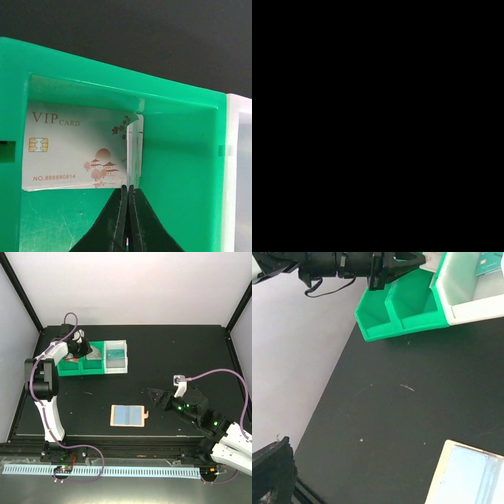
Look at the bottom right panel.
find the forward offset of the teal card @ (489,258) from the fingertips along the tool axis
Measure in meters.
0.431
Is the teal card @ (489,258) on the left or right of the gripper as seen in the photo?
right
